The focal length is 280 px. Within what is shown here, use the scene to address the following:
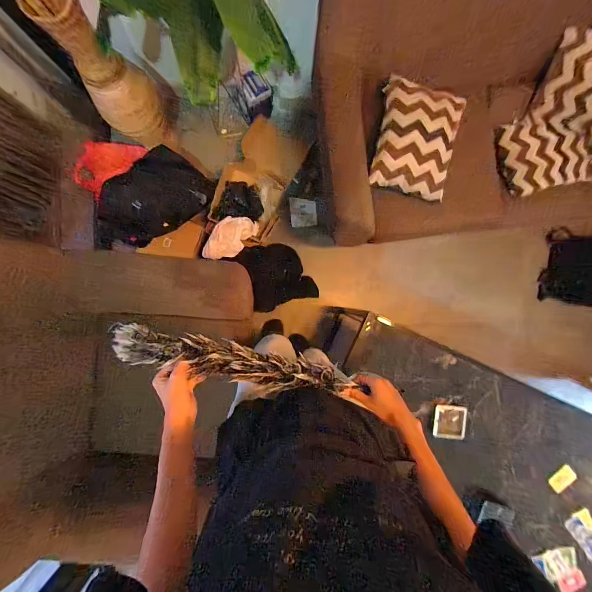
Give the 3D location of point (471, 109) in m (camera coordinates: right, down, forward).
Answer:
(0.720, -0.767, 1.168)

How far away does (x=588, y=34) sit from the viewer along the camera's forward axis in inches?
34.85

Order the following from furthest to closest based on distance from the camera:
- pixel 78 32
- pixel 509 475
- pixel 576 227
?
1. pixel 576 227
2. pixel 509 475
3. pixel 78 32

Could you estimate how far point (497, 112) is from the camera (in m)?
1.110

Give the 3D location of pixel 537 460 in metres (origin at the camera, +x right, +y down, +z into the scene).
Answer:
(0.868, 0.590, 1.022)

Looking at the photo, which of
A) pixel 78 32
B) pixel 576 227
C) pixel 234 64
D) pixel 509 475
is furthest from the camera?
pixel 576 227

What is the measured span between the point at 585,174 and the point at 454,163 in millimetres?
464

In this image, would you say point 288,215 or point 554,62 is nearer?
point 554,62

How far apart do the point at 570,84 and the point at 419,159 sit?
1.976 ft

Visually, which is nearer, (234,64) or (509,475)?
(509,475)

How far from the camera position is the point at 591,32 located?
877 mm

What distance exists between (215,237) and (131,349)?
82.0cm

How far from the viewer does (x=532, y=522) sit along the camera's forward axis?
3.273 ft

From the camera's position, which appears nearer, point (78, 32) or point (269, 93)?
point (78, 32)

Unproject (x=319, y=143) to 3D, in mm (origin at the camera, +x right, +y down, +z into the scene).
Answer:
(109, -716, 1336)

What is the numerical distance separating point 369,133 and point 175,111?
897mm

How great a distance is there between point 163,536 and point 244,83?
154.7cm

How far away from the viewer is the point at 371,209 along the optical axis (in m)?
1.048

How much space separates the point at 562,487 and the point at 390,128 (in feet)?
4.663

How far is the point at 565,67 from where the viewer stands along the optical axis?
952mm

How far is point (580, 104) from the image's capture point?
98.1 cm

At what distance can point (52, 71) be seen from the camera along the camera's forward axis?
4.017 ft

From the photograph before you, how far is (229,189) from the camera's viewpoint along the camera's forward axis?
136.3 cm
